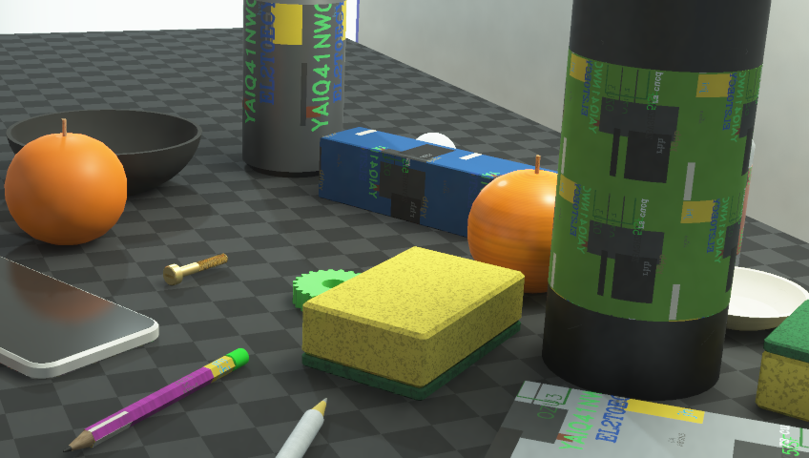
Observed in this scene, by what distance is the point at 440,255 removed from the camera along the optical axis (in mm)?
655

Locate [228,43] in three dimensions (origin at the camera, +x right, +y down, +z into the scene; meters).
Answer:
(-0.202, -0.213, 1.416)

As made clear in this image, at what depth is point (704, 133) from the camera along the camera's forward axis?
536mm

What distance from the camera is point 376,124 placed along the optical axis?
1.072 m

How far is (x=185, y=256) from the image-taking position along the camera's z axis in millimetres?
732

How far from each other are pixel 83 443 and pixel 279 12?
43.1 cm

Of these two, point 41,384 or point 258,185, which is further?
point 258,185

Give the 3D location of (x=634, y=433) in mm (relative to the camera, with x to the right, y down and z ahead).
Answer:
(97, 86, 520)

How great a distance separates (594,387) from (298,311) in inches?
6.66

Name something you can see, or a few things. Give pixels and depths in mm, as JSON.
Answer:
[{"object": "pencil", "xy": [158, 401], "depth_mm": 537}, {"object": "bolt", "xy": [178, 273], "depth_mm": 682}]

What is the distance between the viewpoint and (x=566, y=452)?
50.1 centimetres

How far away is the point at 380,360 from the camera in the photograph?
56.7 centimetres

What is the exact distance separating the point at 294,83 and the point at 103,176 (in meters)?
0.198

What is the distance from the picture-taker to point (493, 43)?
50.64 inches

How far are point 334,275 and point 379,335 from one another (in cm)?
12.4

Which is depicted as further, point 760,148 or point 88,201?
point 760,148

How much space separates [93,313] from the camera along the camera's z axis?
0.622 meters

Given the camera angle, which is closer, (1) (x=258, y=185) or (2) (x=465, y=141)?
(1) (x=258, y=185)
